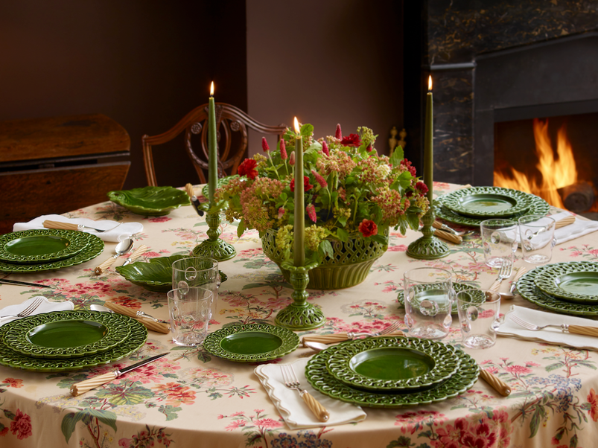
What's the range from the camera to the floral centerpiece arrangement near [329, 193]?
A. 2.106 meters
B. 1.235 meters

A

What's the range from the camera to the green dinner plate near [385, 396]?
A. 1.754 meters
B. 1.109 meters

A

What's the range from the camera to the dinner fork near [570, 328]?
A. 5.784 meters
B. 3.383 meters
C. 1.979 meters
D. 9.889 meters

C

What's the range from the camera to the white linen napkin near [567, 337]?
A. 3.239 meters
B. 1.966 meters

B

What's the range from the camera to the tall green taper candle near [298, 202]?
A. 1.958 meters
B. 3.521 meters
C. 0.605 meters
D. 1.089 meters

A

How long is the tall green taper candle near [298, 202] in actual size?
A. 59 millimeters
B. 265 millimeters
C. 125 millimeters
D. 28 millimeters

B

